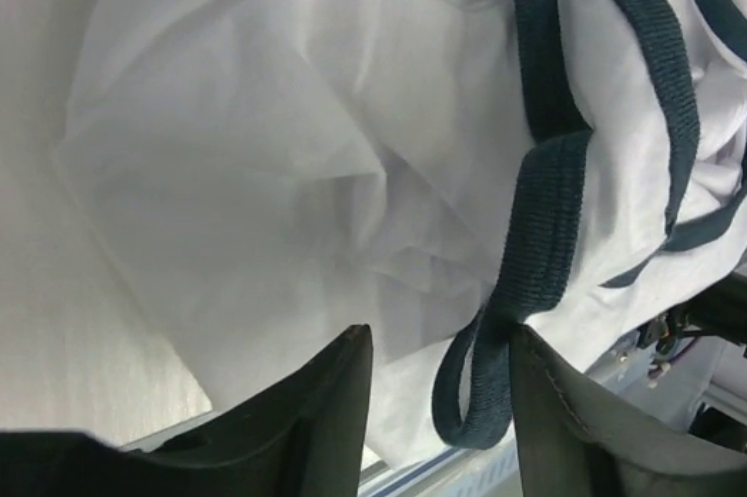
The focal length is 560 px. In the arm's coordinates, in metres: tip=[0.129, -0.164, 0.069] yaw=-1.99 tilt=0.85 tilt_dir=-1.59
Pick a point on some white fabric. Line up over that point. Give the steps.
White fabric: pixel (294, 145)
Where the gripper would land: (363, 283)
Error right in the picture ≈ -0.021 m
Error up in the picture ≈ 0.053 m
Picture right, in the arm's axes = (cos(yaw), sin(yaw)) = (cos(-1.99), sin(-1.99)) = (-0.407, -0.913)
Picture up, in the arm's axes = (-sin(yaw), cos(yaw)) = (0.913, -0.407)
Move = error right × picture right + error up × picture up = -0.021 × (-0.407, -0.913) + 0.053 × (0.913, -0.407) = (0.057, -0.002) m
New position = tip + move = (0.129, -0.164) + (0.057, -0.002) = (0.186, -0.166) m
Length of the move = √(0.057² + (-0.002)²) = 0.057 m
Lined up to begin with (within 0.02 m)? 0.057 ≥ 0.02, so no
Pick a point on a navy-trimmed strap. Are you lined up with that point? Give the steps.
Navy-trimmed strap: pixel (726, 20)
Where the gripper would land: (363, 283)
Error right in the picture ≈ 0.217 m
Error up in the picture ≈ 0.048 m
Picture right, in the arm's axes = (cos(yaw), sin(yaw)) = (cos(-1.99), sin(-1.99)) = (-0.407, -0.913)
Picture up, in the arm's axes = (-sin(yaw), cos(yaw)) = (0.913, -0.407)
Move = error right × picture right + error up × picture up = 0.217 × (-0.407, -0.913) + 0.048 × (0.913, -0.407) = (-0.044, -0.218) m
New position = tip + move = (0.129, -0.164) + (-0.044, -0.218) = (0.085, -0.382) m
Length of the move = √((-0.044)² + (-0.218)²) = 0.222 m
Lined up (within 0.02 m)? 0.222 ≥ 0.02, so no
